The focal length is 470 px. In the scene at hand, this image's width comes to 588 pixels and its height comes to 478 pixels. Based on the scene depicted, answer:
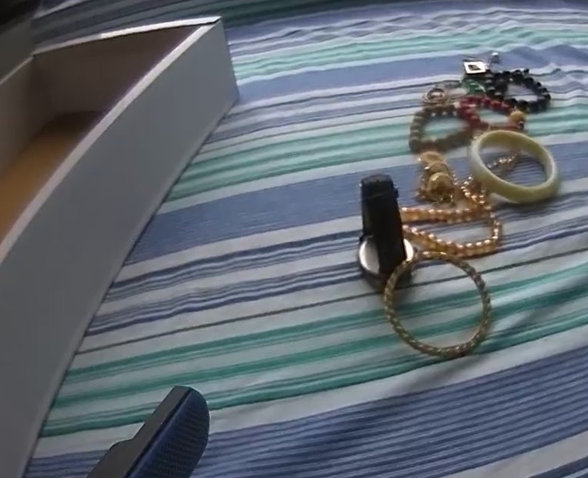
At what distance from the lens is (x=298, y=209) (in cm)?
37.1

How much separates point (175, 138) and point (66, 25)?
0.47m

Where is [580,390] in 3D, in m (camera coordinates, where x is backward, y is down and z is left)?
(-0.223, 0.089, -0.162)

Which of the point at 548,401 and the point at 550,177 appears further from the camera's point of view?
the point at 550,177

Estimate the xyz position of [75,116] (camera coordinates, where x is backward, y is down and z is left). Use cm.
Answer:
(-57.4, -16.3, 30.3)

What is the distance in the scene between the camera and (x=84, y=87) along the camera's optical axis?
552 millimetres

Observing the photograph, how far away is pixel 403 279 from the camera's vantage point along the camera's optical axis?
303 mm

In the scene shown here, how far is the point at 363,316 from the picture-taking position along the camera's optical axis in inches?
11.47

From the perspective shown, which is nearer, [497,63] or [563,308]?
[563,308]

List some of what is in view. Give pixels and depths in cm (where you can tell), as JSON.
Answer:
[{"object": "gold bead chain", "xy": [457, 229]}, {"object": "gold twisted bangle", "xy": [438, 312]}, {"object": "pale green bangle", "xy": [514, 166]}, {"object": "long white open box", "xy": [26, 227], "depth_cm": 26.5}, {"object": "black watch", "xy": [381, 229], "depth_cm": 27.7}]

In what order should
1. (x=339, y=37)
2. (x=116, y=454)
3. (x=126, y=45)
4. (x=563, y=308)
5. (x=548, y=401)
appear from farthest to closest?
(x=339, y=37)
(x=126, y=45)
(x=563, y=308)
(x=548, y=401)
(x=116, y=454)

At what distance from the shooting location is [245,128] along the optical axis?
1.532 ft

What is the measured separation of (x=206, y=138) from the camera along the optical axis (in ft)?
1.53

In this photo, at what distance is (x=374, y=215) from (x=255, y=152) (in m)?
0.19

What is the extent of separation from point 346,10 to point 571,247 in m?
0.53

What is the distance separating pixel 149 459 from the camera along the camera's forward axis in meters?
0.09

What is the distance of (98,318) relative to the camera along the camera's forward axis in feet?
1.09
